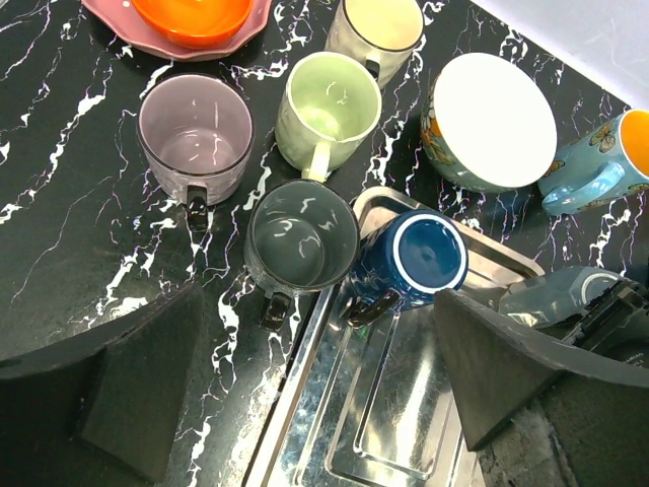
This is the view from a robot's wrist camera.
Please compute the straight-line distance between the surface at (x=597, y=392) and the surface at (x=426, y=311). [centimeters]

36.3

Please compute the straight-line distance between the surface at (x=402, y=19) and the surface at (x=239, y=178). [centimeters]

23.4

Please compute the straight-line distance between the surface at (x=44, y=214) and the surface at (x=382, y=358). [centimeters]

33.7

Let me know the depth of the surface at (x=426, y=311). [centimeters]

42.0

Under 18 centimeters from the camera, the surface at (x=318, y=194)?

no

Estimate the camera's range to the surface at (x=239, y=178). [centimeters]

34.9

